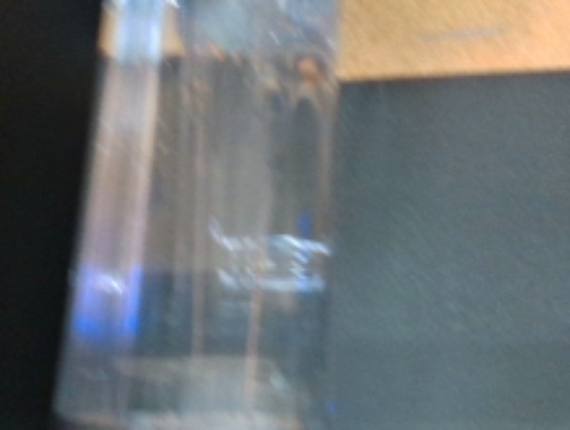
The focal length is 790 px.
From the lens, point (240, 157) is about 26 cm away.
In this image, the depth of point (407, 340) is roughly 42 cm.
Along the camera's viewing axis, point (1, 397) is 19 cm out.
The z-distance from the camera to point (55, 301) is 22 cm.
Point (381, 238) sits 44 cm from the camera.
